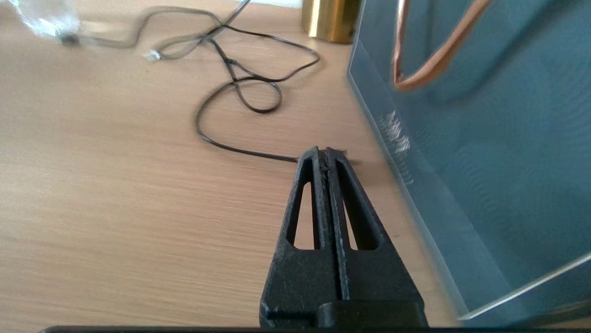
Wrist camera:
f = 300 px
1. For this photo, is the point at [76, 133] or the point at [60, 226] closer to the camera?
The point at [60, 226]
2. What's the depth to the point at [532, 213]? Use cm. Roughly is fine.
~15 cm
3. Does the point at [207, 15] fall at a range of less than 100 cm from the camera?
Yes
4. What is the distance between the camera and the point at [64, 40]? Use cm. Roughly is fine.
~42 cm
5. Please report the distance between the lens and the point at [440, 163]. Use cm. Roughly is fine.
~22 cm
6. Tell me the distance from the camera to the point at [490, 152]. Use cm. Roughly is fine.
~17 cm
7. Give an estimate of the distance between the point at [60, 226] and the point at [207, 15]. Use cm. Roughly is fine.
~39 cm
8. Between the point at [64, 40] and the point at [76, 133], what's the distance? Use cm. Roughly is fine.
~21 cm
